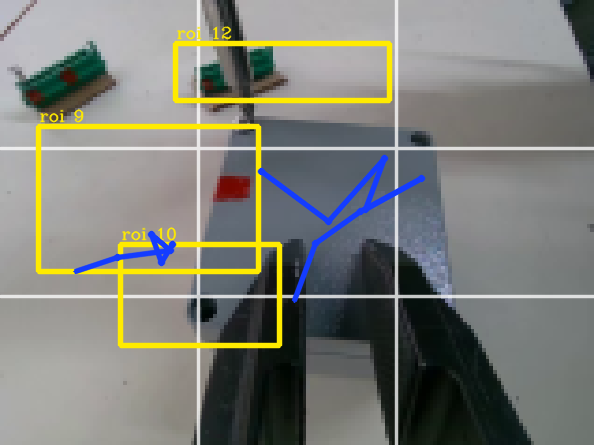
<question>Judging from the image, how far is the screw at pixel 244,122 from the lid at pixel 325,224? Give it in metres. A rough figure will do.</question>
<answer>0.05 m</answer>
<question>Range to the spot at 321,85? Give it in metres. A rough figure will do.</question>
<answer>0.23 m</answer>
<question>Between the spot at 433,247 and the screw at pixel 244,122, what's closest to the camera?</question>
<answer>the spot at 433,247</answer>
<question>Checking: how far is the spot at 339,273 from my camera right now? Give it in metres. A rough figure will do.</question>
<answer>0.10 m</answer>
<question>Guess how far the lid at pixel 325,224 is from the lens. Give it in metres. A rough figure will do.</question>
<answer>0.11 m</answer>
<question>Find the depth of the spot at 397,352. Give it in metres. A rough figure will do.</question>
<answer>0.07 m</answer>
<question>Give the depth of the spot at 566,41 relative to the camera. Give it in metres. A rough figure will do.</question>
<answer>0.26 m</answer>
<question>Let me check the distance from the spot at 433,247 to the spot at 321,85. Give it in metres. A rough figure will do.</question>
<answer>0.16 m</answer>
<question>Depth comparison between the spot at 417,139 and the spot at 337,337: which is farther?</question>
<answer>the spot at 417,139</answer>
